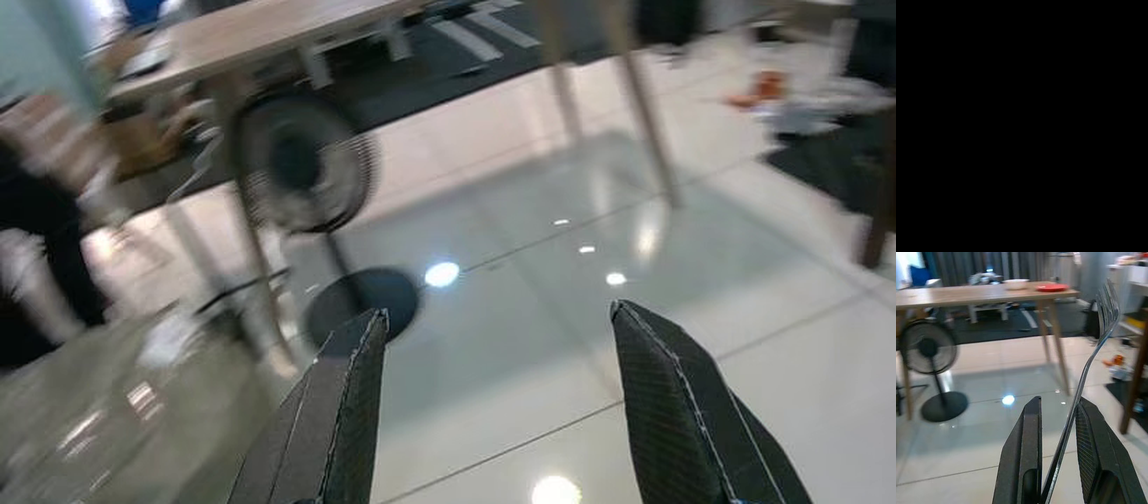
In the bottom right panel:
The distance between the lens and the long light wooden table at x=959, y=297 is 1099 mm.
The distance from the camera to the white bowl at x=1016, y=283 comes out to 1210 mm.
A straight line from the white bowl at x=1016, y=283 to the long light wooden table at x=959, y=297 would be 332 mm long.
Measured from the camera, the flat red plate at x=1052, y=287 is 1117 mm away.
